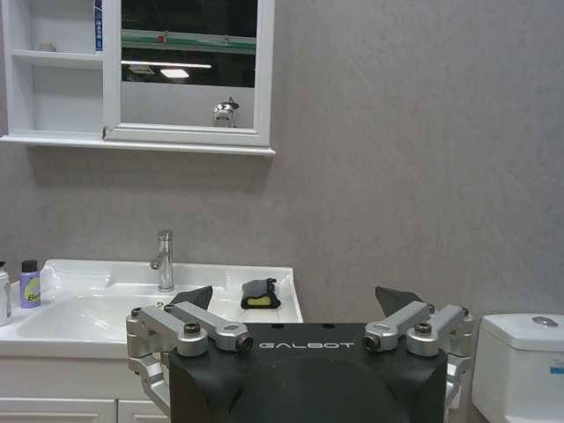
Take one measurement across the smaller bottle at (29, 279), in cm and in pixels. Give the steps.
Actual size ≈ 12.5 cm
Edge pixels: (29, 260), (29, 307)
Size in pixels = 307 − 260 = 47 px
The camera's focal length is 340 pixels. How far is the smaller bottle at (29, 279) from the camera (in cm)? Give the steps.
Distance = focal length × actual size / size in pixels = 340 × 12.5 / 47 = 90.4 cm
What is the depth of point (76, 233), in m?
1.11
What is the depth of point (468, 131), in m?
1.13
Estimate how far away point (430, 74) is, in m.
1.10
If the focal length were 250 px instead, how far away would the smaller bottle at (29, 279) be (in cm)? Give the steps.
Distance = focal length × actual size / size in pixels = 250 × 12.5 / 47 = 66.5 cm
